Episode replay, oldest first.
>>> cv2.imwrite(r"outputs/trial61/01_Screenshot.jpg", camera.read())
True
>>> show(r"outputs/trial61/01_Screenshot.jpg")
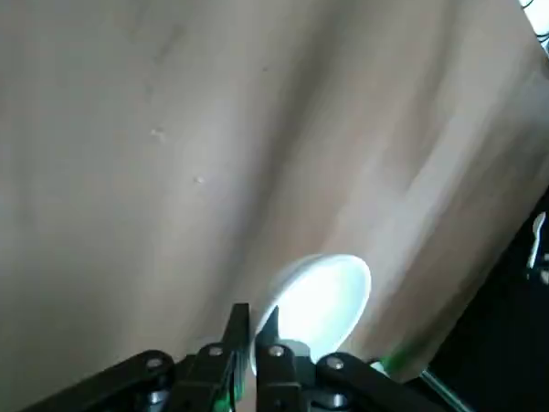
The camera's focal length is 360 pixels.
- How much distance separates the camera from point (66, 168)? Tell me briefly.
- I'd estimate 32.7 cm.
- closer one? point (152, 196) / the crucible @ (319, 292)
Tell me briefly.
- Closer: the crucible @ (319, 292)
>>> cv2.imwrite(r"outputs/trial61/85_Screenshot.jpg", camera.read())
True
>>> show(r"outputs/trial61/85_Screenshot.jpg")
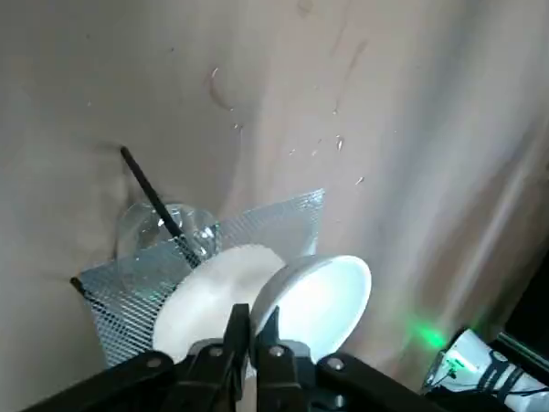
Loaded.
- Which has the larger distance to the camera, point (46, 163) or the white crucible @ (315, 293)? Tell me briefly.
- Point (46, 163).
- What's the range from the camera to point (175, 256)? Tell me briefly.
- The depth is 15.8 cm.
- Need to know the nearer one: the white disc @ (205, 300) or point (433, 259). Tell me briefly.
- The white disc @ (205, 300) is closer to the camera.
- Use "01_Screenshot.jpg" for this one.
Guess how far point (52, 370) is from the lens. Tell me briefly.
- Point (52, 370) sits about 42.1 cm away.
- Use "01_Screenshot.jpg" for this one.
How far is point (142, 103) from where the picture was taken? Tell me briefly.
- Maybe 34.0 cm.
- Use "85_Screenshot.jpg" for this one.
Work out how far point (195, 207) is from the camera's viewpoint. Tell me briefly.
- Its depth is about 30.9 cm.
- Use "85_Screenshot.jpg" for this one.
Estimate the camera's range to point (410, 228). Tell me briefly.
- Point (410, 228) sits about 58.1 cm away.
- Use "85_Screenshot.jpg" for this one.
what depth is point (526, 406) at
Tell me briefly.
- I'd say 97.6 cm.
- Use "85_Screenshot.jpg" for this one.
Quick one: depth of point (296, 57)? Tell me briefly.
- It's about 30.8 cm away.
